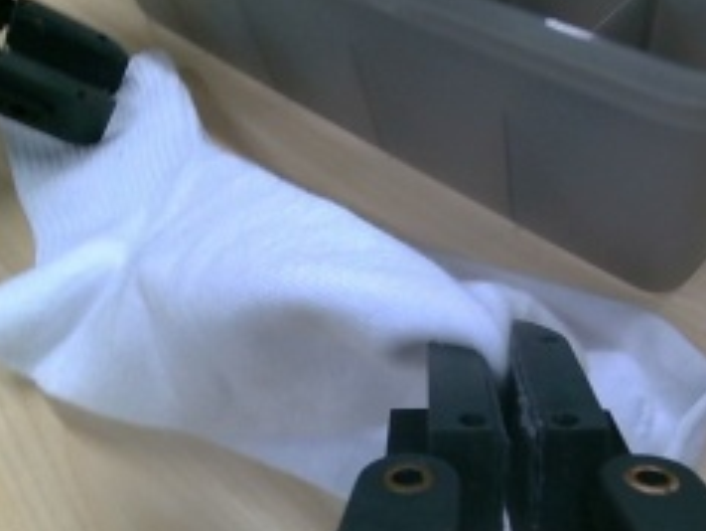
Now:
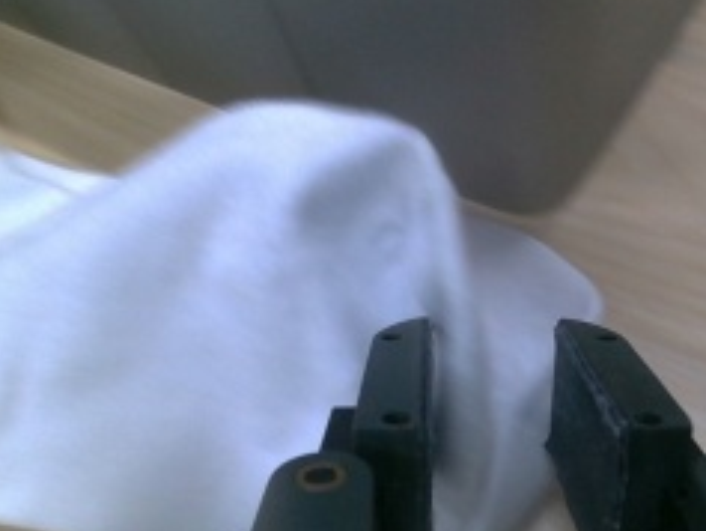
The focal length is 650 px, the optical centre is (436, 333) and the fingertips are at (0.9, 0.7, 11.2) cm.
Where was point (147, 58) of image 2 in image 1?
[371, 124]
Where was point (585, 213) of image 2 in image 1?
[696, 298]
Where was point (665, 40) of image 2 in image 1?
out of view
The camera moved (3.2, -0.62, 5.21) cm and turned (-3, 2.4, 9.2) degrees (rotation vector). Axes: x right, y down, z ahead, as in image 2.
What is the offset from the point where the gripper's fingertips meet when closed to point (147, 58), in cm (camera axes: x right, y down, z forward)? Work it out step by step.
Same point in image 1: (371, 124)
Lens distortion: small
Corrected for the turn = (371, 124) rotated by (3, -2.4, -9.2) degrees = (306, 100)
Disparity in x = 306 - 147 = 159 px
Pixels from centre = 306 - 436 = -130 px
Depth = (focal length * move right - pixels from centre * move ahead) / disparity = (650 * 3.2 - (-130) * 5.21) / 159 = (2080 - (-677.3)) / 159 = 2757.3 / 159 = 17.3 cm
Right of the camera = (x - centre x) * depth / focal length = (147 - 436) * 17.3 / 650 = -7.7 cm
Down from the camera = (y - centre y) * depth / focal length = (58 - 333) * 17.3 / 650 = -7.3 cm
Offset = (right, down, depth) - fingertips = (-7.7, -7.3, 17.3) - (0.9, 0.7, 11.2) = (-8.6, -8.0, 6.1) cm
Would the fingertips close on that exact spot? no
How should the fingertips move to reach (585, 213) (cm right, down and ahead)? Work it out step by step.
Same point in image 1: (696, 298)
Lens distortion: small
Corrected for the turn = (696, 298) rotated by (3, -2.4, -9.2) degrees = (655, 226)
Disparity in x = 655 - 585 = 70 px
Pixels from centre = 655 - 436 = 219 px
Depth = (focal length * move right - pixels from centre * move ahead) / disparity = (650 * 3.2 - 219 * 5.21) / 70 = (2080 - 1140.99) / 70 = 939.01 / 70 = 13.4 cm
Right of the camera = (x - centre x) * depth / focal length = (585 - 436) * 13.4 / 650 = 3.1 cm
Down from the camera = (y - centre y) * depth / focal length = (213 - 333) * 13.4 / 650 = -2.5 cm
Offset = (right, down, depth) - fingertips = (3.1, -2.5, 13.4) - (0.9, 0.7, 11.2) = (2.2, -3.2, 2.2) cm
Would the fingertips close on that exact spot? no
